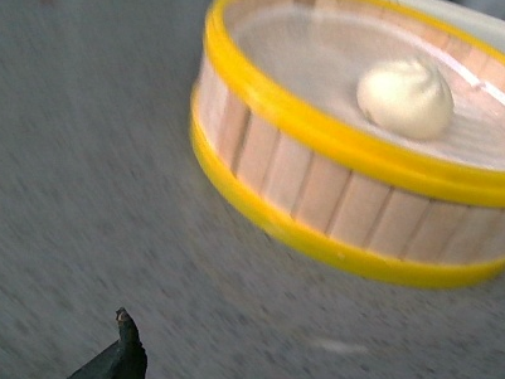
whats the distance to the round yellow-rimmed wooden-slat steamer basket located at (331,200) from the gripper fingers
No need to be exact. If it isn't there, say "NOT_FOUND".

My estimate: 5 inches.

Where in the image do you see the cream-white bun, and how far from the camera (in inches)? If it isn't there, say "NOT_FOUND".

(406,96), 11 inches

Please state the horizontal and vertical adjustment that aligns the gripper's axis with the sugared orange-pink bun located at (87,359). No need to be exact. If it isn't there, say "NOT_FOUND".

NOT_FOUND

